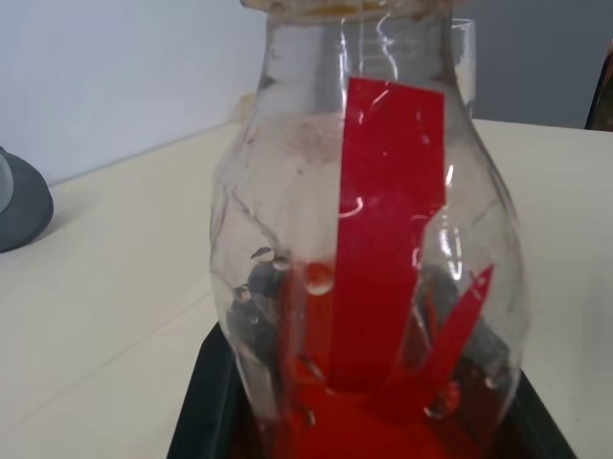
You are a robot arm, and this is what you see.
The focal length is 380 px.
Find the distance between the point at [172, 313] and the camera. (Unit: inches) 11.4 in
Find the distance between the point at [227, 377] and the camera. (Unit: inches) 2.5 in
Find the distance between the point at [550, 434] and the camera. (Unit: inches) 2.7 in
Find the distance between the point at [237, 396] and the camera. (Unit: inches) 2.5 in
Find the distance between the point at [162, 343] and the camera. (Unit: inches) 10.4 in
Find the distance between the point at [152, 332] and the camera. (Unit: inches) 10.8 in
